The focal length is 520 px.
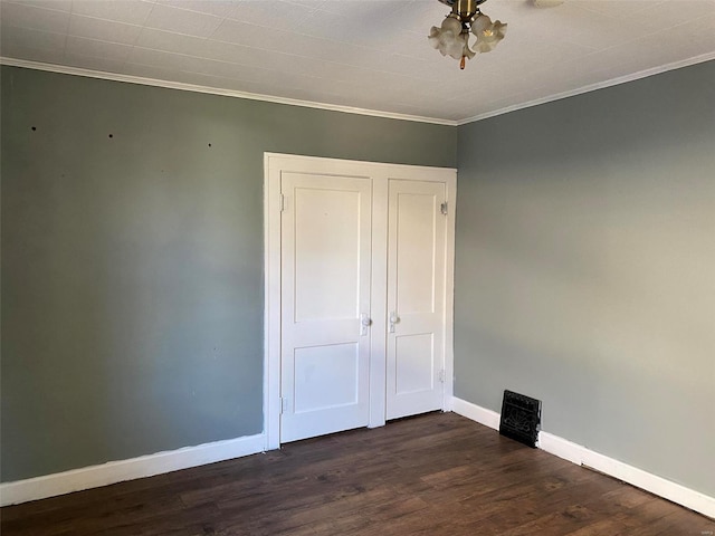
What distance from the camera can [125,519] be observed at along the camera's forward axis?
2746mm

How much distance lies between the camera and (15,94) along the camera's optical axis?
2820 mm

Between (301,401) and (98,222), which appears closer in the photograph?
(98,222)

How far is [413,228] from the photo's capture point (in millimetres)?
4195

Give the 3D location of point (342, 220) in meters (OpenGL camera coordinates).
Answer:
(-0.11, 0.35, -3.85)

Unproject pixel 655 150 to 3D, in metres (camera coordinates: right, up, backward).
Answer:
(1.71, 0.68, -2.98)

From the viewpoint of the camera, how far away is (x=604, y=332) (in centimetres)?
326

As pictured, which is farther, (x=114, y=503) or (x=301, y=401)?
(x=301, y=401)

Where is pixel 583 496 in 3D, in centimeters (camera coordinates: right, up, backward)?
(131, -132, -300)

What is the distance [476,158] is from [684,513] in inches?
108

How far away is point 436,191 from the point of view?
4.28 meters

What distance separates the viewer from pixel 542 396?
3.69 m

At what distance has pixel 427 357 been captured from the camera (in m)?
4.33

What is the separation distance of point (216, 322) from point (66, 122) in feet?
4.81

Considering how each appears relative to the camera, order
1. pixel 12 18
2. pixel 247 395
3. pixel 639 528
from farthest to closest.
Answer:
pixel 247 395
pixel 639 528
pixel 12 18

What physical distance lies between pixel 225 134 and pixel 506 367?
2.64 m

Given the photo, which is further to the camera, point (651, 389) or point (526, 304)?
point (526, 304)

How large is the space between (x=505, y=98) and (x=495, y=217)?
2.94ft

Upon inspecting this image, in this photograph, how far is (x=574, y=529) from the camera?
266 centimetres

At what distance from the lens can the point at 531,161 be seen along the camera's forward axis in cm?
373

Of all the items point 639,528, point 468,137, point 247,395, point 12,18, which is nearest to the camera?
point 12,18

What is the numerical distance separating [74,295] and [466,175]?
299 cm

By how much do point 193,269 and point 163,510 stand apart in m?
1.41
